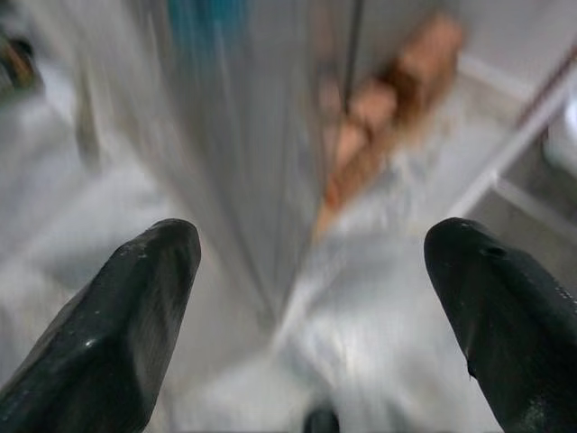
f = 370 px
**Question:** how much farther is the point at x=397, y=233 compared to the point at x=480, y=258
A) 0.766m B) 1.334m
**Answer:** A

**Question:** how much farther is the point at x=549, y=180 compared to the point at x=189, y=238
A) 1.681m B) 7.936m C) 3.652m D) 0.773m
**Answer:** D

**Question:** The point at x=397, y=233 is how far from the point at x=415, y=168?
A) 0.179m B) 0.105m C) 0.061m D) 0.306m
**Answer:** A

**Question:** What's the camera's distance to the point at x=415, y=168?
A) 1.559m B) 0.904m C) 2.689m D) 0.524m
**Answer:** B

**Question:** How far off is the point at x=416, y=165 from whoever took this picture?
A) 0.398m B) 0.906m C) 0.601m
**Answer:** B

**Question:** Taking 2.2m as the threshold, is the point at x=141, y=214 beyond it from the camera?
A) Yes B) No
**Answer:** B

